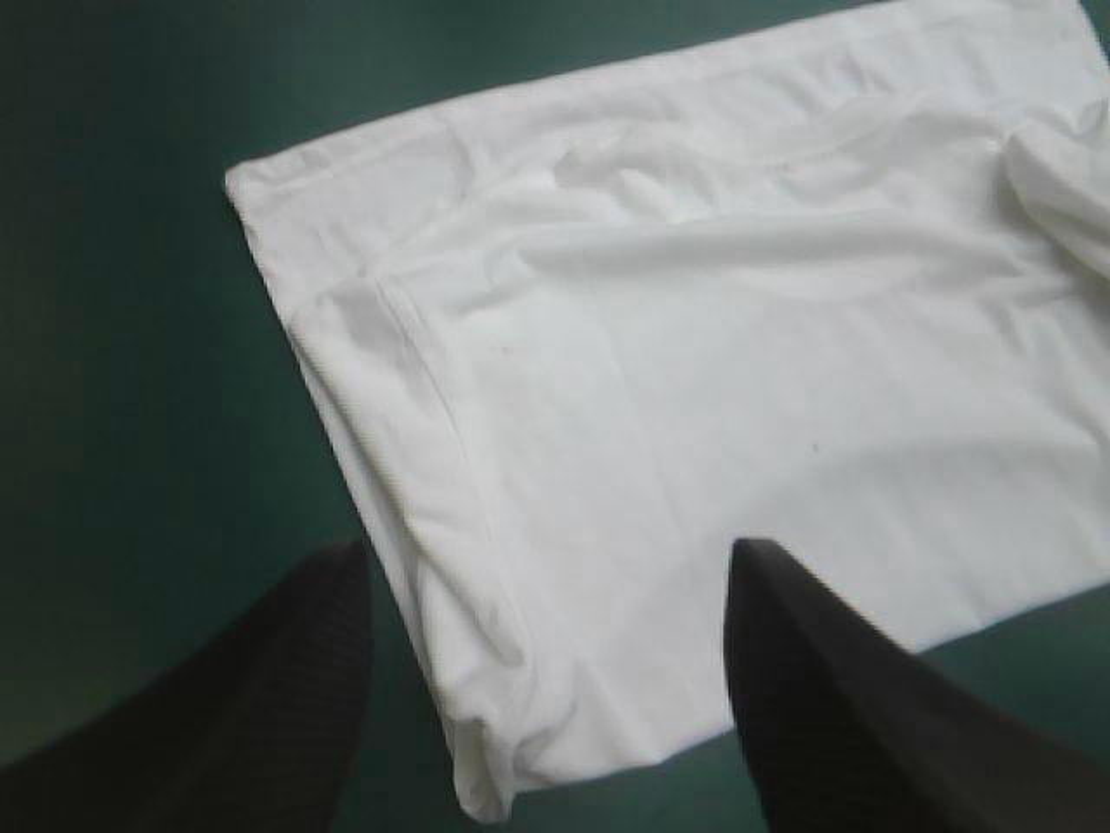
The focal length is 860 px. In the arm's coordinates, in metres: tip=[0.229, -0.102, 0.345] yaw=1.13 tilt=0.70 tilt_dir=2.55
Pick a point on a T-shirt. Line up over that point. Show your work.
T-shirt: at (729, 382)
Where the gripper would land: (484, 643)
Error right in the image ≈ 0.122 m
Error up in the image ≈ 0.119 m
Image right, in the arm's axes = (cos(yaw), sin(yaw)) = (cos(1.13), sin(1.13)) = (0.427, 0.904)
Image up, in the arm's axes = (-sin(yaw), cos(yaw)) = (-0.904, 0.427)
Move = error right × image right + error up × image up = 0.122 × (0.427, 0.904) + 0.119 × (-0.904, 0.427) = (-0.055, 0.161) m
Target = tip + move = (0.229, -0.102) + (-0.055, 0.161) = (0.174, 0.059) m
Distance to move = √((-0.055)² + 0.161²) = 0.170 m
Lined up before the move (within 0.02 m)? 0.170 ≥ 0.02, so no
